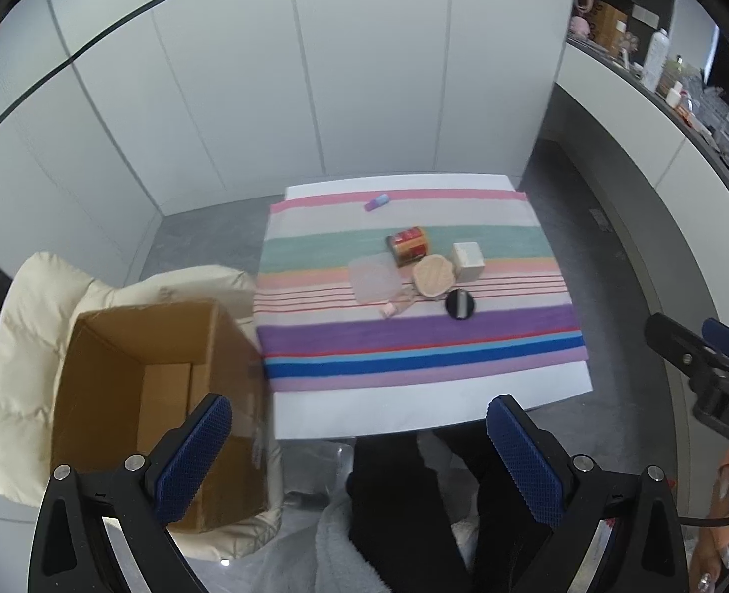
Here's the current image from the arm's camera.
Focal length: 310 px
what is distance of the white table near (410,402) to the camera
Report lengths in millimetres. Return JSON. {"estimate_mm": 436}
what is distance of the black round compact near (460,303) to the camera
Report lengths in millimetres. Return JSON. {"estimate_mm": 494}
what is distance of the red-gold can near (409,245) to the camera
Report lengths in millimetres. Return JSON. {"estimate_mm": 514}
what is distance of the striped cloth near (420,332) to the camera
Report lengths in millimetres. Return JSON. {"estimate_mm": 489}
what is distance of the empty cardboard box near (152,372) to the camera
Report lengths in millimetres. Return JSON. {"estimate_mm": 501}
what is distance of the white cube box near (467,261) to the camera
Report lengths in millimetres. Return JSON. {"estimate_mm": 491}
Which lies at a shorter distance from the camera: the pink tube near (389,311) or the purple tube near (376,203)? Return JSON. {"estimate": "pink tube"}
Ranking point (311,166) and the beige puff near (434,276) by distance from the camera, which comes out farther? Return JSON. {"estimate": "point (311,166)"}
